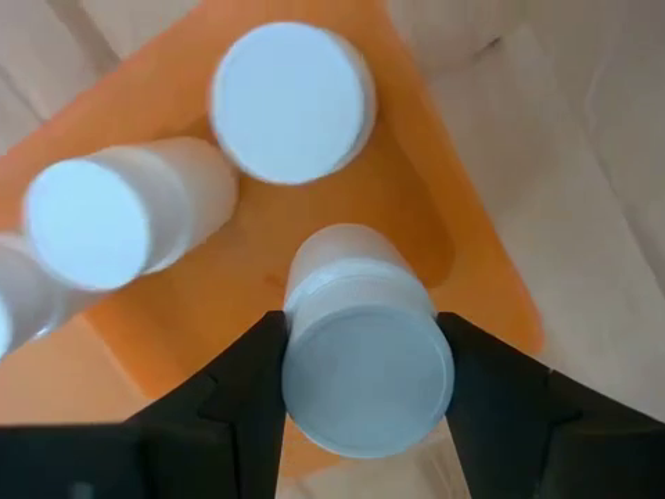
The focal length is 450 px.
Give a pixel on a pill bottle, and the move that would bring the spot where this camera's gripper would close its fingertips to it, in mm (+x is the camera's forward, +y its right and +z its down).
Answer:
[362, 345], offset (-19, -1, -1)

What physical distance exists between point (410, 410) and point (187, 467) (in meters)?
0.060

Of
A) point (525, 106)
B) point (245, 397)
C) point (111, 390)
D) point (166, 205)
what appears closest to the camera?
point (245, 397)

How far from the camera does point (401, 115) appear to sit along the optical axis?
0.170 m

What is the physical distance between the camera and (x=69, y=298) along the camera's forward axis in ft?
0.494

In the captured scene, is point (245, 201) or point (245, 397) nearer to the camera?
point (245, 397)

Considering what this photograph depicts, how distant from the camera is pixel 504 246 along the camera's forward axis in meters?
0.182

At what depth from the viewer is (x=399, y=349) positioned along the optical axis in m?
0.091

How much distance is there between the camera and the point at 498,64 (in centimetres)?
16.2

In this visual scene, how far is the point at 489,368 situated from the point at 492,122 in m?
0.117

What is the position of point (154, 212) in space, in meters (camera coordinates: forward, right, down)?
(0.117, -0.047, -0.010)

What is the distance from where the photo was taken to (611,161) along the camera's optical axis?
16.9cm

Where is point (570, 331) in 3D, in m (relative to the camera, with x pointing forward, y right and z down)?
(0.191, 0.100, 0.035)

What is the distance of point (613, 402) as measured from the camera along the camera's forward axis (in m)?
0.065

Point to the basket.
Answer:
(456, 237)

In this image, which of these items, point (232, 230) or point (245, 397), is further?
point (232, 230)

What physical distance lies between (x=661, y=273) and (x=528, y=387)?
5.94 inches

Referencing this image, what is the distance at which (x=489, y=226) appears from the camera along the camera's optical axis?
18.0 cm

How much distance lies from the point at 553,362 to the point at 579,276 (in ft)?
0.132
